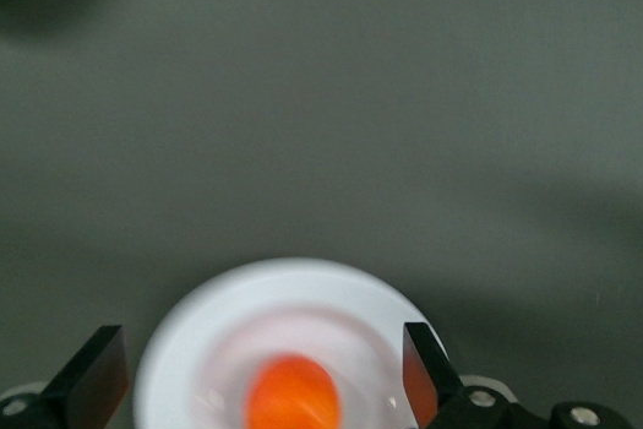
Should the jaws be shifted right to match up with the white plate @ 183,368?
no

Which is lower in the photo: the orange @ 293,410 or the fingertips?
The orange @ 293,410 is lower in the photo.

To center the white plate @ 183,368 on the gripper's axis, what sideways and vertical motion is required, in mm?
To line the gripper up with the white plate @ 183,368 in its own frame, it should move 72mm to the left and 92mm down.

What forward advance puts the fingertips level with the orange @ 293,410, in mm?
For the fingertips to be even with the orange @ 293,410, the arm must advance 147mm.

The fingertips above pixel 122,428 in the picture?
Yes.

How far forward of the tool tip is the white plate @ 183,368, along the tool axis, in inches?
The along-axis distance from the fingertips to the white plate @ 183,368 works out to 6.6in.

